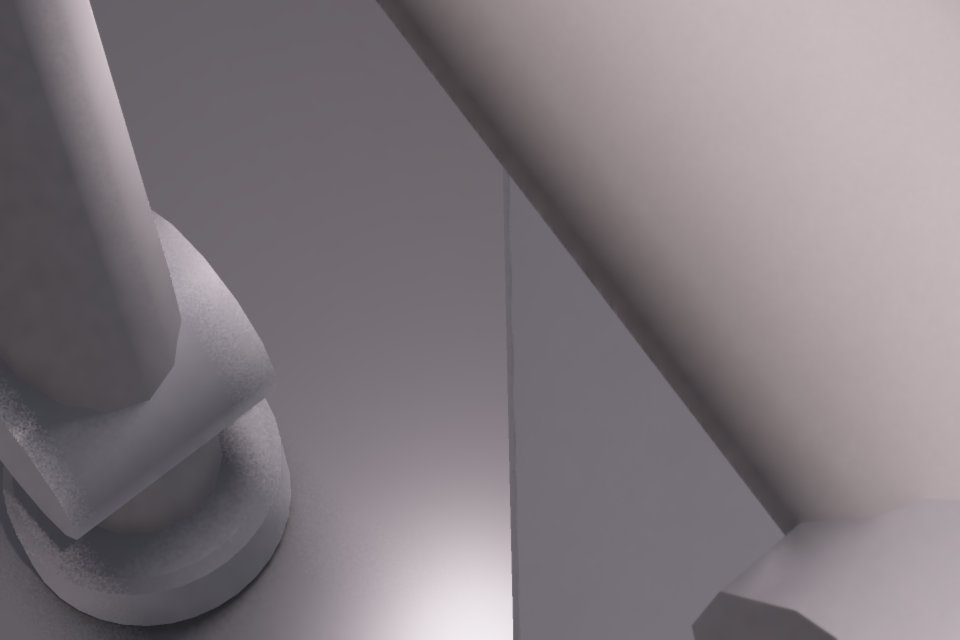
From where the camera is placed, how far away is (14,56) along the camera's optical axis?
1.801ft

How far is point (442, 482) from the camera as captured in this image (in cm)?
82.3

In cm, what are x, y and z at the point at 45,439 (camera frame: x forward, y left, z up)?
(69.5, 12.9, -3.6)

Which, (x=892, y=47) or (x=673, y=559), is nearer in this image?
(x=892, y=47)

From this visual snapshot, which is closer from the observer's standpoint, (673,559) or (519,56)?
(519,56)

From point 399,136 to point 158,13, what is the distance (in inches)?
4.53

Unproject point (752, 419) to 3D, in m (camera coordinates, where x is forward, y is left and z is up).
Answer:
(0.246, -0.029, -0.010)

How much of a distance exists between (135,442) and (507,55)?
1.589 ft

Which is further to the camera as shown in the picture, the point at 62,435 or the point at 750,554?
the point at 750,554

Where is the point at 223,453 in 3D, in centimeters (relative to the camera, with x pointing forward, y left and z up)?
(79.3, 8.7, -4.5)

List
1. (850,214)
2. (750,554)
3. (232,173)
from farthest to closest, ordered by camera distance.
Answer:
(750,554) → (232,173) → (850,214)

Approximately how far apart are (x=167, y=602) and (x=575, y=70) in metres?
0.568

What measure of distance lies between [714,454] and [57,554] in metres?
0.787

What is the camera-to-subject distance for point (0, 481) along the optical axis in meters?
0.831

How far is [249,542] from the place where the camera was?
0.783m

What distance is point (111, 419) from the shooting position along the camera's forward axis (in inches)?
27.73

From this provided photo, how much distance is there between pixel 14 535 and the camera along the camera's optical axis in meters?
0.820

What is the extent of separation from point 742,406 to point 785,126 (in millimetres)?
31

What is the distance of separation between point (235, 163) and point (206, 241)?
3.6 centimetres

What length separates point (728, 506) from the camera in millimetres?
1489

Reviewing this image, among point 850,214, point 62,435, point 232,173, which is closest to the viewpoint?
point 850,214

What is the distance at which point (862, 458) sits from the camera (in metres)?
0.238

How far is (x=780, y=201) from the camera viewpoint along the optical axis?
233mm
